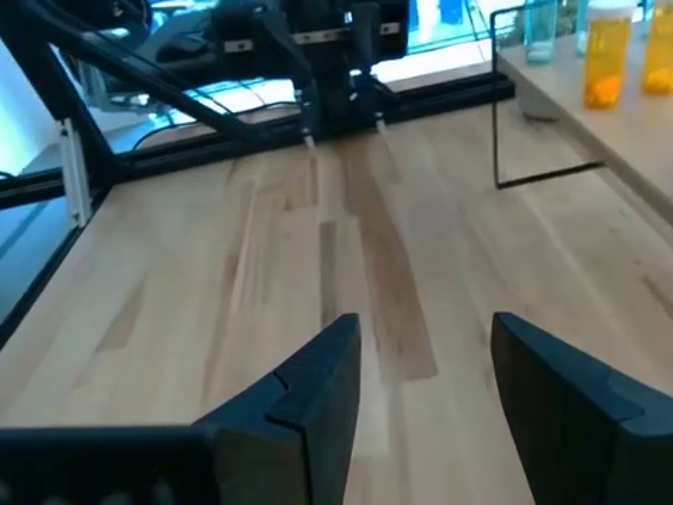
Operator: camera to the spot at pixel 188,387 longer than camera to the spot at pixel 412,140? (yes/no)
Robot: no
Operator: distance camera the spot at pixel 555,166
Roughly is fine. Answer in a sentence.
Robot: That's 49 cm.
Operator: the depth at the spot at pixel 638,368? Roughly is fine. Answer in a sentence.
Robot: It's about 29 cm away.
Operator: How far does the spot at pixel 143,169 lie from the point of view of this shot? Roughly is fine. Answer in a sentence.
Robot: I'd say 71 cm.
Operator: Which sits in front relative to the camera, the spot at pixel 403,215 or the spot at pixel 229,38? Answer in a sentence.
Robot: The spot at pixel 229,38 is closer.
